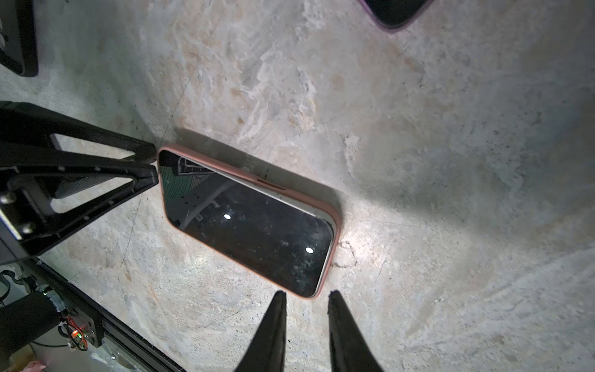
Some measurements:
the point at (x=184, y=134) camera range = 17 cm
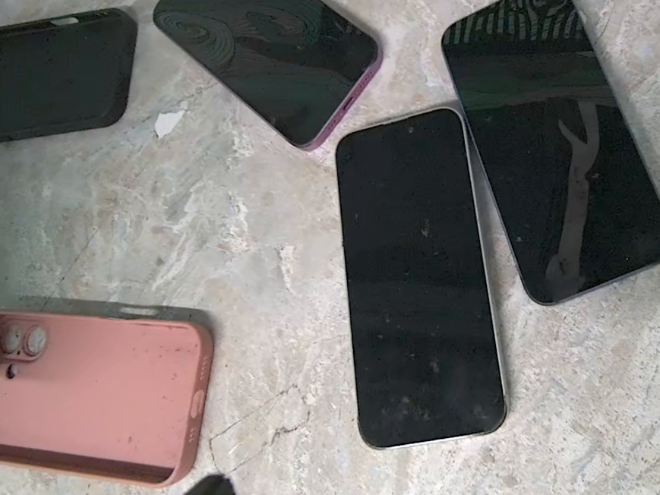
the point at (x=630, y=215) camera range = 20 cm
